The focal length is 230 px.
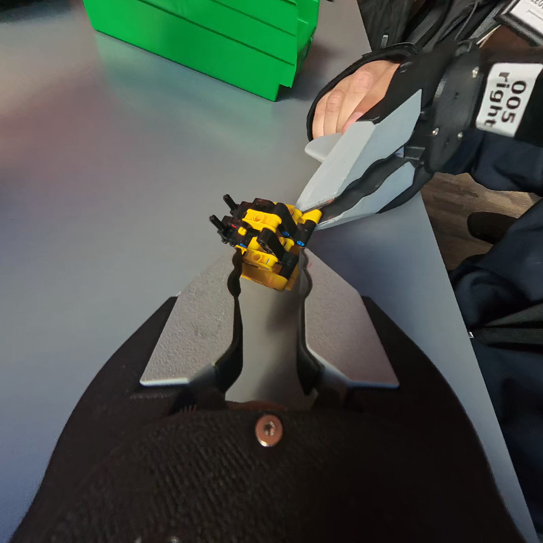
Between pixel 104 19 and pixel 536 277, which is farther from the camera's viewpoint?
pixel 104 19

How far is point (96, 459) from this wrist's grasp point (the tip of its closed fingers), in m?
0.123

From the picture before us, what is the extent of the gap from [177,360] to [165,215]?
0.162 m

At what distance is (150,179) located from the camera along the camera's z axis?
212 millimetres

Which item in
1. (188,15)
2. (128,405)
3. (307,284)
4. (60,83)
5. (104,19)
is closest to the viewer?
(128,405)

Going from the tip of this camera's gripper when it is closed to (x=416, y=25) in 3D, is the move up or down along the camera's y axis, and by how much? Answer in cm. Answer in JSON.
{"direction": "up", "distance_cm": 90.2}

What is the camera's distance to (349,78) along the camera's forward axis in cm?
19.0

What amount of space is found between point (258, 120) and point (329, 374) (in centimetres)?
33.3

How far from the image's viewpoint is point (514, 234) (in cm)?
28.9

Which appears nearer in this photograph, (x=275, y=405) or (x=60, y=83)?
(x=275, y=405)

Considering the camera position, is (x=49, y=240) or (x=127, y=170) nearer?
(x=49, y=240)

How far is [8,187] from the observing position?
6.89 inches

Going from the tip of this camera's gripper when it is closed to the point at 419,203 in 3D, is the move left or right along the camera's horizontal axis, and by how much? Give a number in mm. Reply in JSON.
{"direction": "right", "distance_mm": 195}

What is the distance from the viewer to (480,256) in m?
0.352

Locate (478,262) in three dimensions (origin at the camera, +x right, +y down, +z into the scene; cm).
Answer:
(30.5, -1.4, 33.6)

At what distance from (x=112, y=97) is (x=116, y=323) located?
0.264 meters

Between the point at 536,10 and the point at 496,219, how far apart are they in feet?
1.989

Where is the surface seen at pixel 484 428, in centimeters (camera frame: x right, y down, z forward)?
(16.2, 11.9, 17.3)

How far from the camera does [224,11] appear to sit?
26.1 centimetres

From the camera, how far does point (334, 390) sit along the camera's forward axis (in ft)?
0.213

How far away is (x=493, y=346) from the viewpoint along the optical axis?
26.1 centimetres

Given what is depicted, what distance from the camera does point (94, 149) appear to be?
0.700 ft

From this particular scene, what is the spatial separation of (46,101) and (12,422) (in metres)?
0.286

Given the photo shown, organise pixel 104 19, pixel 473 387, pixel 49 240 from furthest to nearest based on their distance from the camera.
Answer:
pixel 104 19
pixel 473 387
pixel 49 240

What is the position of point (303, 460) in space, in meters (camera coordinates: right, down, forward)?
(0.006, 0.038, 0.045)

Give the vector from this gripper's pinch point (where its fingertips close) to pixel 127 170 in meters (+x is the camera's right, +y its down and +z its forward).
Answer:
(-0.133, -0.079, 0.059)

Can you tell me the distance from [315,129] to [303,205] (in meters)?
0.128
